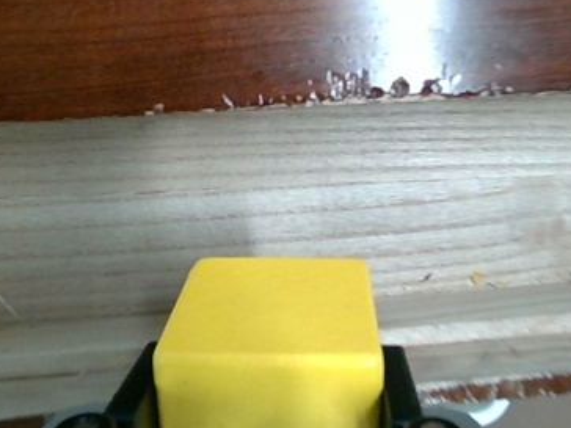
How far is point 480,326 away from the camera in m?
0.262

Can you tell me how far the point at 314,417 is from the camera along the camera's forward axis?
141 mm

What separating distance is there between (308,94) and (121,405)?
0.344 ft

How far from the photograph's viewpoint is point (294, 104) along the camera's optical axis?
19.0 centimetres

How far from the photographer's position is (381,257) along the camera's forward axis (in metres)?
0.292

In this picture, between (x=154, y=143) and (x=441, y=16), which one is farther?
(x=154, y=143)

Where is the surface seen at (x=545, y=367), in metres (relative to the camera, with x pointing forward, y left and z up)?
(0.240, -0.103, -0.061)

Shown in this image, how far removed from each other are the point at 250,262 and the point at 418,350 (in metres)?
0.108

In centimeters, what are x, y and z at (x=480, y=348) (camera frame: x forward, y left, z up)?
(25.5, -8.2, -5.6)

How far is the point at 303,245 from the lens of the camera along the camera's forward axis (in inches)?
11.35

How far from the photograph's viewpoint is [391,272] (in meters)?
0.294

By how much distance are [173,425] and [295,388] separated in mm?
29

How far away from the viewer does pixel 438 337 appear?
0.854 ft

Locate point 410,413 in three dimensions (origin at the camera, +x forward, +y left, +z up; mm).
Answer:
(125, -25, -40)

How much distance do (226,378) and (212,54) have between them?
0.322 feet

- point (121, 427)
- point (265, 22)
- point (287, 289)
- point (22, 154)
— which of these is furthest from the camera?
point (22, 154)

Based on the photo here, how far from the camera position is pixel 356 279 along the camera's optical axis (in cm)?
16.9

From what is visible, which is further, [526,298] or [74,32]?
[526,298]

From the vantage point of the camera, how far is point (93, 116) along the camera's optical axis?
0.612 feet

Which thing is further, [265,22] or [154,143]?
[154,143]

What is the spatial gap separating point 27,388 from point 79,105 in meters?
0.120

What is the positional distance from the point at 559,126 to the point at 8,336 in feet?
0.888

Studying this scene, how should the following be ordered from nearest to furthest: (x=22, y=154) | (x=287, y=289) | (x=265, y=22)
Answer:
(x=287, y=289)
(x=265, y=22)
(x=22, y=154)
